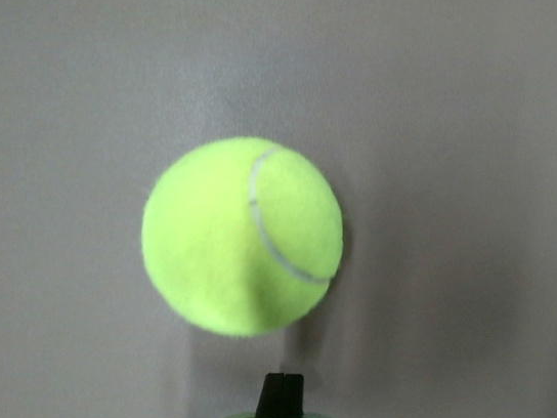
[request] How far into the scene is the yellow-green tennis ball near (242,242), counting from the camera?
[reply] Roughly 119 millimeters.
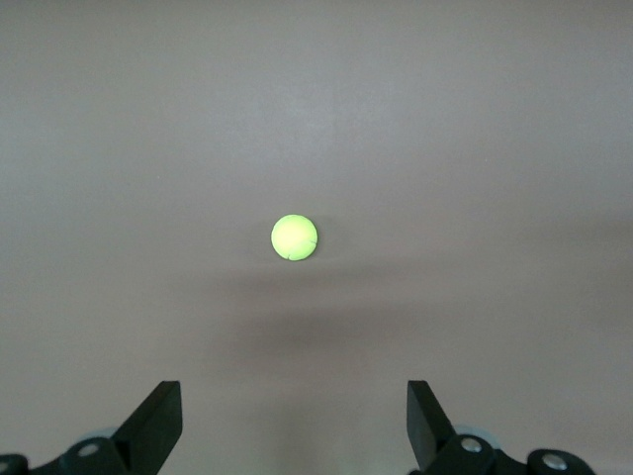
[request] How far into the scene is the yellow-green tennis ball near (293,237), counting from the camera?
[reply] Roughly 540 millimeters.
